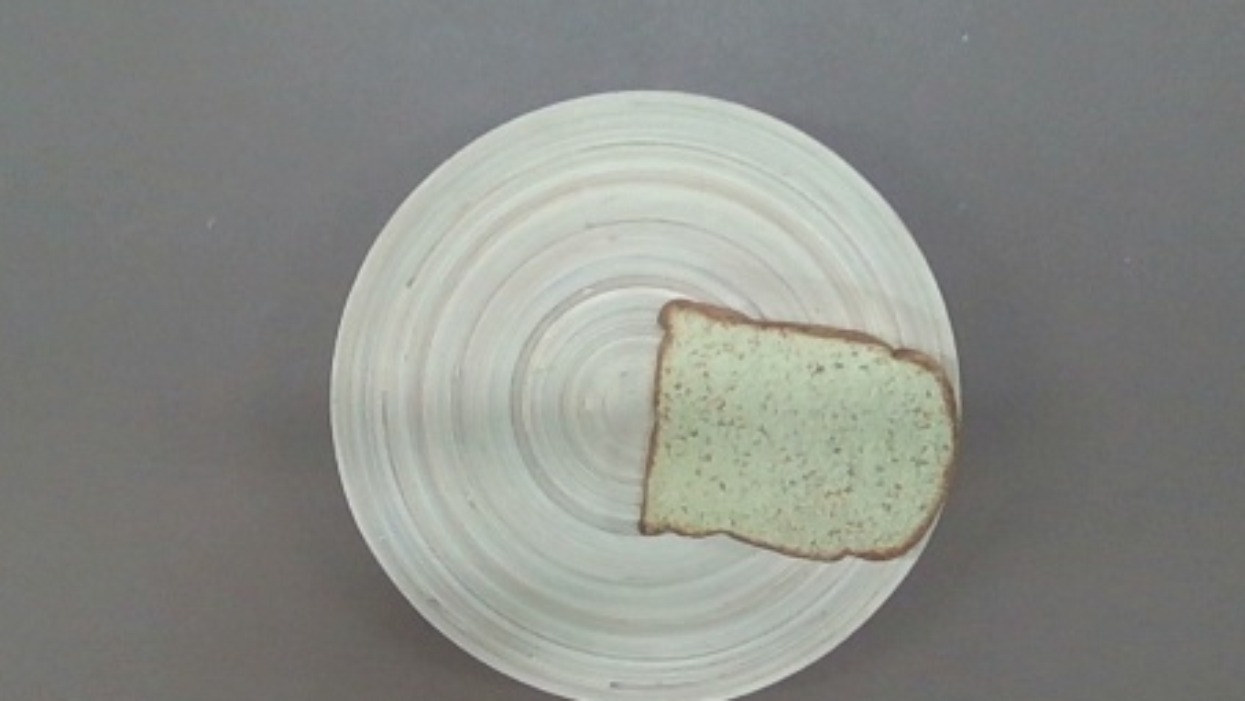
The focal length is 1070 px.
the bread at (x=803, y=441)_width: 139 mm.
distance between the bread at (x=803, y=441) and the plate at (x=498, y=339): 155 mm.
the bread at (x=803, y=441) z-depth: 498 mm.
